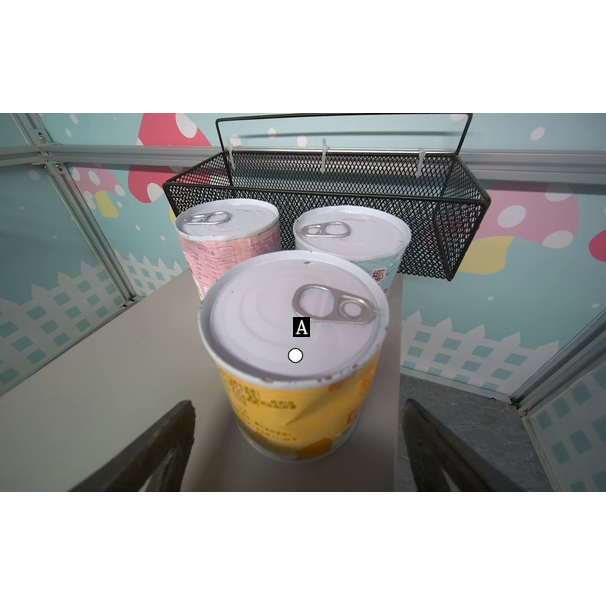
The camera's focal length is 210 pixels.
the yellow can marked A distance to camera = 3 inches
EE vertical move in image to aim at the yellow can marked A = Up
